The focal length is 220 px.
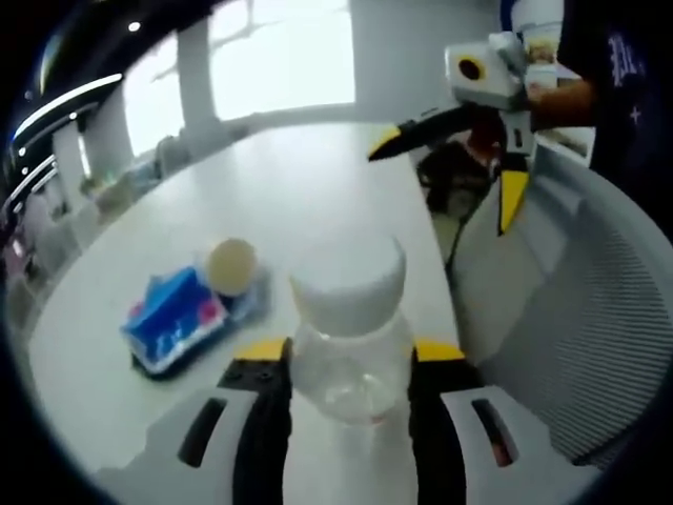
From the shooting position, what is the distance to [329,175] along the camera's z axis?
0.62m

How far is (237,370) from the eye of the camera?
0.242ft

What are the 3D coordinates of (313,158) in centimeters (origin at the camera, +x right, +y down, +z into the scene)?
(-11.8, -33.2, 78.3)

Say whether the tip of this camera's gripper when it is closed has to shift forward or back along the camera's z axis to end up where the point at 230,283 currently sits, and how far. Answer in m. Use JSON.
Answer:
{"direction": "forward", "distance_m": 0.120}

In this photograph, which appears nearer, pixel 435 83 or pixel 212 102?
pixel 435 83

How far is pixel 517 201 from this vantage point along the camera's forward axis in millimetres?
116

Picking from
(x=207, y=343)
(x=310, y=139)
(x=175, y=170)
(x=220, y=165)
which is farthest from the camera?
(x=175, y=170)

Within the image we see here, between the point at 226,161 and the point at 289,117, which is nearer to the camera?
the point at 226,161

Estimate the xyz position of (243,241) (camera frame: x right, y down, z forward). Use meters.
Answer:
(-0.127, -0.008, 0.258)

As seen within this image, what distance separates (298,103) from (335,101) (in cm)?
42.3

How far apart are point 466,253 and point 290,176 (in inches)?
21.47

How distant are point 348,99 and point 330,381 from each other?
2.47 meters

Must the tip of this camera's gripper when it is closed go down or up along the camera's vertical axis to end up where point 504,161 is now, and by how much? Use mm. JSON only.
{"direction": "up", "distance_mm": 118}

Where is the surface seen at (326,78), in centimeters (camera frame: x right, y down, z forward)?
(-19.8, -175.8, 183.8)

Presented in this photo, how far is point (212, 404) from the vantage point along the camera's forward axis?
50 millimetres

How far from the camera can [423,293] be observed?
275mm

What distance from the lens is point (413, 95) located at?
1809mm

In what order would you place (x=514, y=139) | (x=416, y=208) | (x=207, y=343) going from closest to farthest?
(x=514, y=139) < (x=207, y=343) < (x=416, y=208)

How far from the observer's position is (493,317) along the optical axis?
0.647 ft

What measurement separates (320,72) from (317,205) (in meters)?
2.19

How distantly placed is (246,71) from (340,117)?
1301 millimetres

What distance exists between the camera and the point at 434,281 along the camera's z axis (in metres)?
0.29

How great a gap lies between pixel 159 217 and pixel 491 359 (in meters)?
0.84

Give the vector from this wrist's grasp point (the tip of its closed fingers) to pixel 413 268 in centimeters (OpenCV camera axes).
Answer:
(10.1, -2.0, 18.6)

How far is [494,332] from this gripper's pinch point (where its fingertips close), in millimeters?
178

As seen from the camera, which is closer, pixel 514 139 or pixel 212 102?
pixel 514 139

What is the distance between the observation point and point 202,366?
0.637 feet
